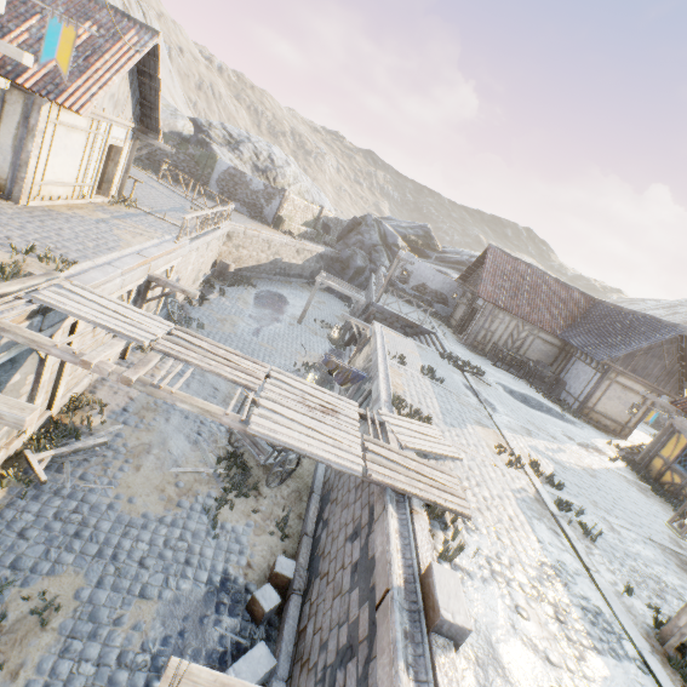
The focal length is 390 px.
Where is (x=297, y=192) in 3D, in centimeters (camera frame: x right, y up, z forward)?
(-497, 1651, 4137)

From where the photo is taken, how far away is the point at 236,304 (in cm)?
2144

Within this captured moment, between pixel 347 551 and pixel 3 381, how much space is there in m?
6.59

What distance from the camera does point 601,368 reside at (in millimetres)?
19330

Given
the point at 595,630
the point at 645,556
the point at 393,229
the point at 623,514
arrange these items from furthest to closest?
the point at 393,229 → the point at 623,514 → the point at 645,556 → the point at 595,630

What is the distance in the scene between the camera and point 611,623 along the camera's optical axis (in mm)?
6389

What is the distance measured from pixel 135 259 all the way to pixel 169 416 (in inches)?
174

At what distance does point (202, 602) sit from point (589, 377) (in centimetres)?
2018

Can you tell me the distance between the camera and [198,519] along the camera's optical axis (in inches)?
336

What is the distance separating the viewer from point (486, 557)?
21.0ft

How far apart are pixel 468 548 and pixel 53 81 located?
14.2 m

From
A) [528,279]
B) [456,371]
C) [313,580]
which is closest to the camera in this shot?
[313,580]

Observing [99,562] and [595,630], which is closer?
[595,630]

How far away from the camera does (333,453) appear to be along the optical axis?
21.4 ft

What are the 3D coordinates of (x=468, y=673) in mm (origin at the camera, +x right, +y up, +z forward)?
(1389, -3648, 4458)

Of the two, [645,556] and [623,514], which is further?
[623,514]

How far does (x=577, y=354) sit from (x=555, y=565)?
1766 cm

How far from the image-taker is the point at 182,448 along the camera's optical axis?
10119mm

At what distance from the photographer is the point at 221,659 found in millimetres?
6486

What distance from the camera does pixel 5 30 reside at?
977 centimetres

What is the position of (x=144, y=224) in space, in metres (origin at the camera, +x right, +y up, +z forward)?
(-7.59, 4.58, 14.69)

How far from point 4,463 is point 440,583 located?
27.1 feet

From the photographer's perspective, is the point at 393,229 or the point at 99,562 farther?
the point at 393,229
